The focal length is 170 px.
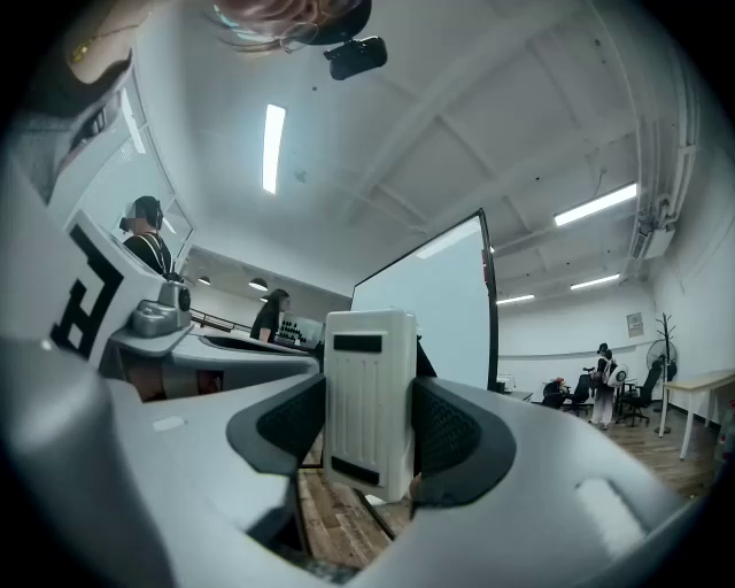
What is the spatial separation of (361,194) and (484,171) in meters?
2.195

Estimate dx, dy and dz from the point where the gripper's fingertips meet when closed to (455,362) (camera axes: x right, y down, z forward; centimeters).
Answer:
(30.6, 19.6, 44.1)

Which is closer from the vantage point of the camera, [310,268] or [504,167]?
[504,167]

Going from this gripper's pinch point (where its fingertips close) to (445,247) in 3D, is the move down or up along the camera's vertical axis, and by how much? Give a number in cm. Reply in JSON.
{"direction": "up", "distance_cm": 25.0}

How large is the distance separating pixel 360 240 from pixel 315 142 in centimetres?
246.1

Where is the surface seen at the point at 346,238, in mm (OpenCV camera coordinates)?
(-590, -1319, 4169)

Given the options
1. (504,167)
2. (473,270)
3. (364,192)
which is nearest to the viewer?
(473,270)

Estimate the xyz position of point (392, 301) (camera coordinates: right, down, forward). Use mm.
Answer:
(130, 60, 1007)

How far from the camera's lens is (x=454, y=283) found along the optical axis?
63.6 centimetres

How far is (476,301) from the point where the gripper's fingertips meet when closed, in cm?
55.9

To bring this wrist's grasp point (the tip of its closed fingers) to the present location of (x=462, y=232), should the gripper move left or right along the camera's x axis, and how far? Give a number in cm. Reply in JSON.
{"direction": "right", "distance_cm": 39.1}

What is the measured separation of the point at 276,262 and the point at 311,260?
75.6cm

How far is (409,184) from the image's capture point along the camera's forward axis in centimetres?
274.4

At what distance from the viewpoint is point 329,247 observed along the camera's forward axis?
12.855 ft

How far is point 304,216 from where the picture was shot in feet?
11.754

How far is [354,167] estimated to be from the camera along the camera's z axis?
8.401ft

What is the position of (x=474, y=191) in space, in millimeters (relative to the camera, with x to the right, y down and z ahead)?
(1823, -1744, 2497)

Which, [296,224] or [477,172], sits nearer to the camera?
[477,172]

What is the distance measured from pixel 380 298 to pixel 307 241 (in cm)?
319.5

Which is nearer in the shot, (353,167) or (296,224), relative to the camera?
(353,167)

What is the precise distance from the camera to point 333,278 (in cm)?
376.6

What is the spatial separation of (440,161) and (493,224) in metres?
1.707

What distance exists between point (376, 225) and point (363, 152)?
5.614ft

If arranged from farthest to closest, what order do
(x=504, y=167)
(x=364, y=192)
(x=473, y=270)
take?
(x=364, y=192)
(x=504, y=167)
(x=473, y=270)

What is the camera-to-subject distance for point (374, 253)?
14.732 ft

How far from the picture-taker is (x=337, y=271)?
12.659ft

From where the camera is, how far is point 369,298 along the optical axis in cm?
129.1
